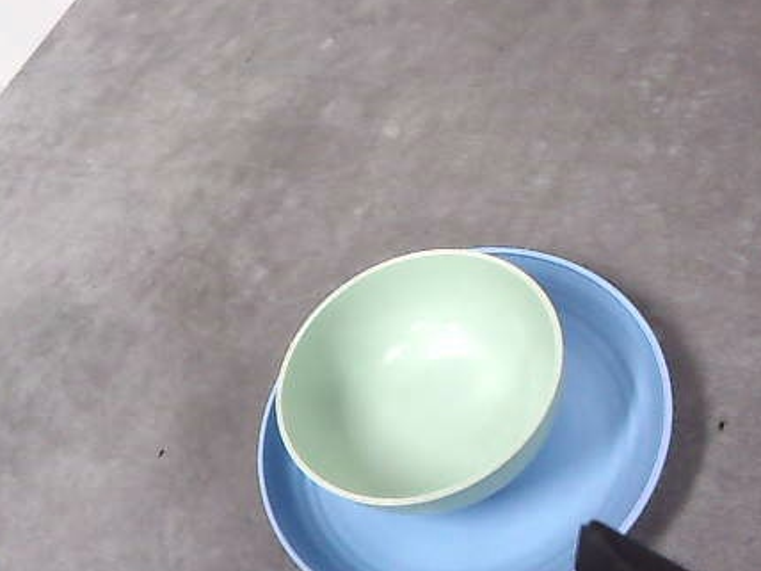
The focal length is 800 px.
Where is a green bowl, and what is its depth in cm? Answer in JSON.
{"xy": [420, 377], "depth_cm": 42.2}
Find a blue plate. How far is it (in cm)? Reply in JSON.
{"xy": [479, 562], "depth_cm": 35.8}
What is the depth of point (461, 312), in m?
0.41
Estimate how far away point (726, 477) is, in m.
0.34
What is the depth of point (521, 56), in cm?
52.5
